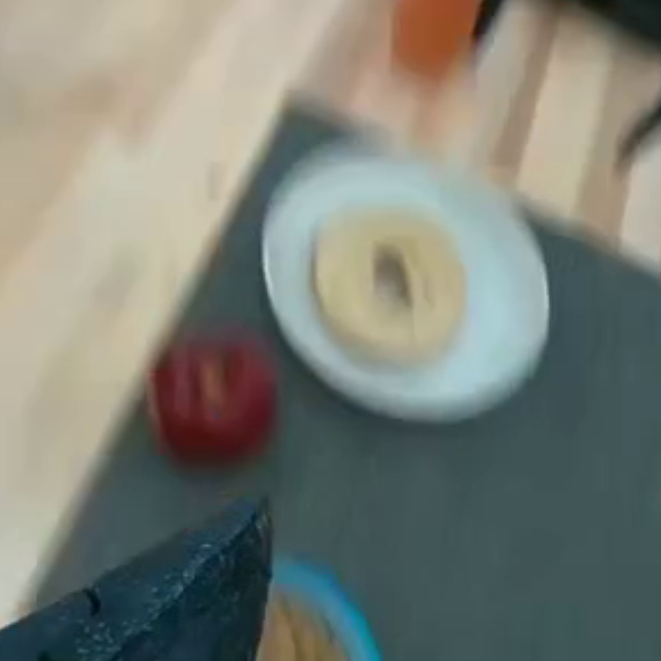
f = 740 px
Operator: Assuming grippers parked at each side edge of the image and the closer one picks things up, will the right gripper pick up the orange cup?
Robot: yes
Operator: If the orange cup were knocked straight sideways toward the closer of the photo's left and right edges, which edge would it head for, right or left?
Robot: right
